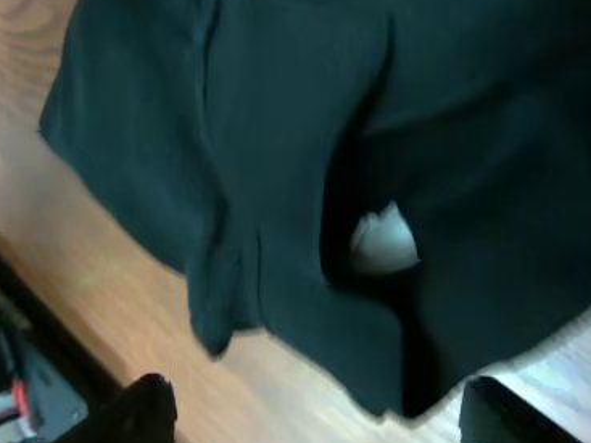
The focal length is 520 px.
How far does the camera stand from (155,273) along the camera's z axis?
0.300 m

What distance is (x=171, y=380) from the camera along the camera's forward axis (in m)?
0.318

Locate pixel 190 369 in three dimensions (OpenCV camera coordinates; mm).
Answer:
(-60, 85, 304)

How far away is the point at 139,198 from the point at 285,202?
0.077 m

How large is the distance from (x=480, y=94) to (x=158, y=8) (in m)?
0.102

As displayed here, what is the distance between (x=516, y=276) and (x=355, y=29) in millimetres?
77

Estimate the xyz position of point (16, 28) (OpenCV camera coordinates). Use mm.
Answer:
(-171, -119, 324)

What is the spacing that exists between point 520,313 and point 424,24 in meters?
0.079

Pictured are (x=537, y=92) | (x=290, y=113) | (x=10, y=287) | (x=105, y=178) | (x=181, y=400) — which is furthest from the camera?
(x=10, y=287)

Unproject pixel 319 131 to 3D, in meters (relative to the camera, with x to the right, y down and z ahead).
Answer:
(0.007, -0.024, 0.139)

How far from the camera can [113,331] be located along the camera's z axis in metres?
0.342

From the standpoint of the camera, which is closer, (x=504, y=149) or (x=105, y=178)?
(x=504, y=149)

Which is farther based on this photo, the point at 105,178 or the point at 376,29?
the point at 105,178

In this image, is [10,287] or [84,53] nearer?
[84,53]

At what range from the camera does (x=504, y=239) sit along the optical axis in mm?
136

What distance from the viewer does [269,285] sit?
184 mm

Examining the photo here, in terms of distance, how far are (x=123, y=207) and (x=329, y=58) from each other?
117 millimetres

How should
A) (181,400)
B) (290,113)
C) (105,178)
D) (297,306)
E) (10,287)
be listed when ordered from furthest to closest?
(10,287)
(181,400)
(105,178)
(297,306)
(290,113)

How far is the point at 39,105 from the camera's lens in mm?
330

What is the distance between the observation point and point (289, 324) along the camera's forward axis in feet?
0.611

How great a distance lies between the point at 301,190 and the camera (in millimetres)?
146

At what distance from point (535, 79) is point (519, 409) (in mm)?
78

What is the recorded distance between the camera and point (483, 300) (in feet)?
0.472
